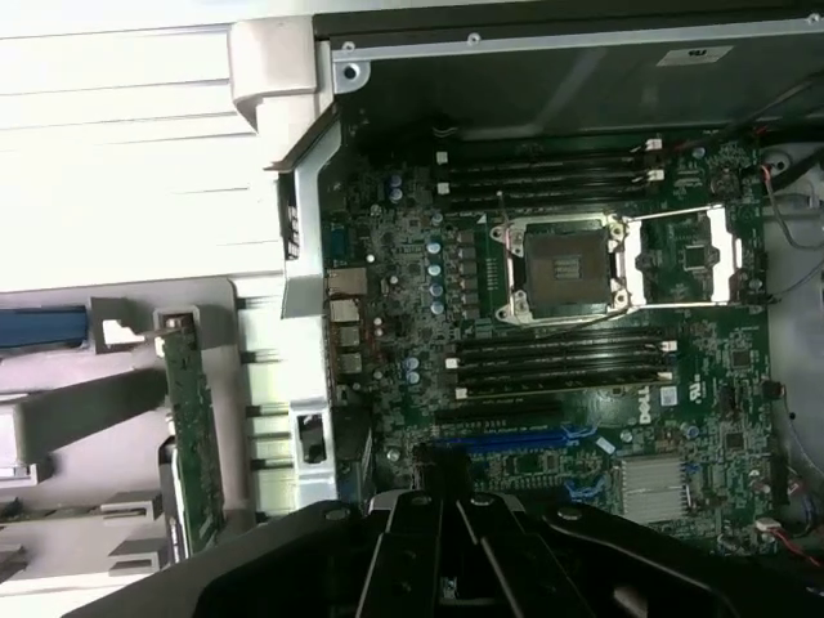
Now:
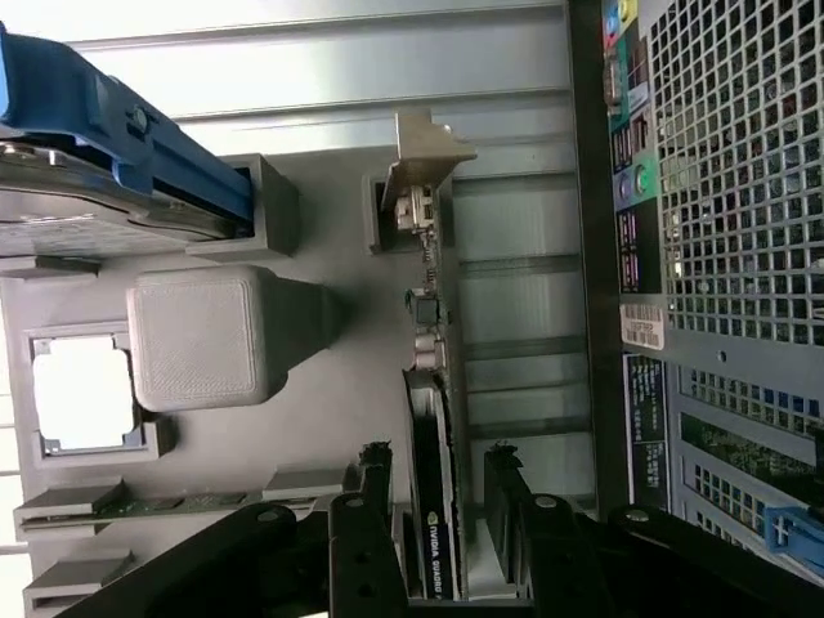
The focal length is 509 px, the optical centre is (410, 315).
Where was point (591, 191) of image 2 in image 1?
hidden
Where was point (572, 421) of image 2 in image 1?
hidden
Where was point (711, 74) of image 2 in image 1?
hidden
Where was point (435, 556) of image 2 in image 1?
[175, 543]
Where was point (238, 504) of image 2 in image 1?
[89, 513]
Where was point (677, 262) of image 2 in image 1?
hidden
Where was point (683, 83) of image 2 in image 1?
hidden
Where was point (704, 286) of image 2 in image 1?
hidden
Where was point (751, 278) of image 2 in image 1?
hidden
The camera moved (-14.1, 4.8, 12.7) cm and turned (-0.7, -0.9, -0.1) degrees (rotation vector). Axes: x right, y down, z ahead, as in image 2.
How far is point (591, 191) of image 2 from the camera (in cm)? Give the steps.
In image 1: hidden, so can't triangulate
Estimated depth: about 22.6 cm
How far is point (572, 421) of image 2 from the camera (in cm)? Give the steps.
In image 1: hidden, so can't triangulate
Estimated depth: about 24.6 cm
